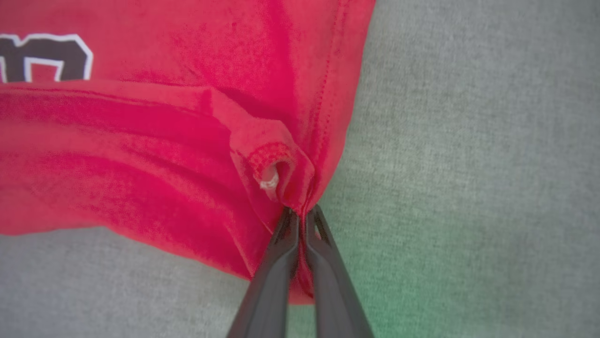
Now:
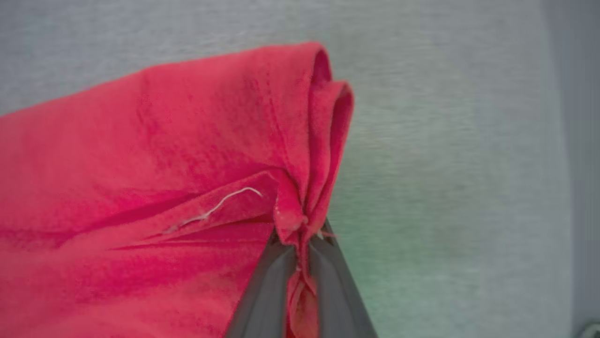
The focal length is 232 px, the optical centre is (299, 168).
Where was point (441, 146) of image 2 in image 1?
out of view
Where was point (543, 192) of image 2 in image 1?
out of view
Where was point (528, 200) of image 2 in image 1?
out of view
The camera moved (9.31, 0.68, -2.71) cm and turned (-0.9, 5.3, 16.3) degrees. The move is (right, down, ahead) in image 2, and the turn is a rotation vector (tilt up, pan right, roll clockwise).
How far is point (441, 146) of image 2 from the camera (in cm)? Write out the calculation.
Match in image 1: out of view, so can't triangulate
Depth ≈ 14.7 cm
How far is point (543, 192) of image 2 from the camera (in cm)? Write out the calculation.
Match in image 1: out of view, so can't triangulate
Depth ≈ 14.8 cm
